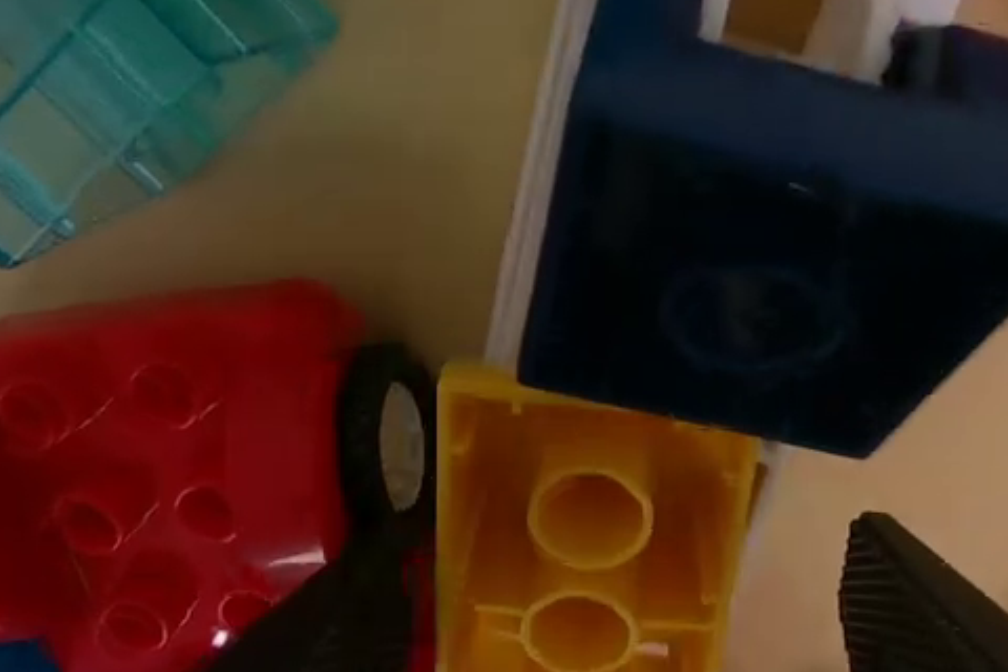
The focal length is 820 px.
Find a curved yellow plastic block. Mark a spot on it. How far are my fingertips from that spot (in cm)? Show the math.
Where the fingertips would meet: at (631, 565), depth ≈ 9.5 cm
Curved yellow plastic block: at (589, 517), depth ≈ 8.7 cm
Forward = object depth − fingertip depth = 8.7 − 9.5 = -0.8 cm
Right of the fingertips ≈ -0.5 cm
Down from the fingertips ≈ -0.8 cm
Distance = √(forward² + right² + down²) = √((-0.8)² + (-0.5)² + (-0.8)²) = 1.2 cm
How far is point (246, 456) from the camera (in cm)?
9.3
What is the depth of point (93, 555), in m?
0.097
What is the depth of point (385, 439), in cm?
10.0
